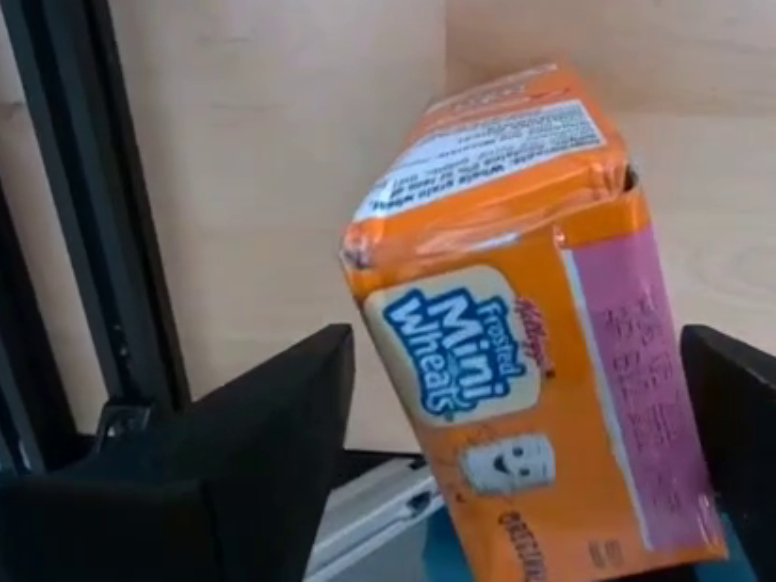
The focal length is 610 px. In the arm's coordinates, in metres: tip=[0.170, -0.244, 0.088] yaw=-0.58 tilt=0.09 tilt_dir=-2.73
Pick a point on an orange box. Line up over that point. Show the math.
Orange box: at (500, 255)
Spot straight below the gripper: (525, 354)
Gap right in the picture ≈ -0.005 m
Gap up in the picture ≈ 0.029 m
Picture right, in the arm's axes = (cos(yaw), sin(yaw)) = (cos(-0.58), sin(-0.58)) = (0.836, -0.548)
Picture up, in the arm's axes = (-sin(yaw), cos(yaw)) = (0.548, 0.836)
Move = gap right · picture right + gap up · picture up = -0.005 · (0.836, -0.548) + 0.029 · (0.548, 0.836) = (0.012, 0.027) m
New position = tip + move = (0.170, -0.244) + (0.012, 0.027) = (0.182, -0.217) m
Distance to move = √(0.012² + 0.027²) = 0.030 m
Lined up already (within 0.02 m)? 0.030 ≥ 0.02, so no
